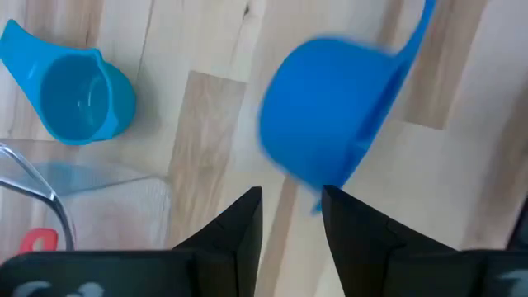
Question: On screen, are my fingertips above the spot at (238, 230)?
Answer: yes

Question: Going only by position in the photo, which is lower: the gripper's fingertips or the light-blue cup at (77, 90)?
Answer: the gripper's fingertips

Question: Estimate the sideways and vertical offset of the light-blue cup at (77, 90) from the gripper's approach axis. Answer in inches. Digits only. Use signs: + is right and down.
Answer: [-6.1, -1.2]

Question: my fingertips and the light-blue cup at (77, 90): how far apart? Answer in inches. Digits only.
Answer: 7.6

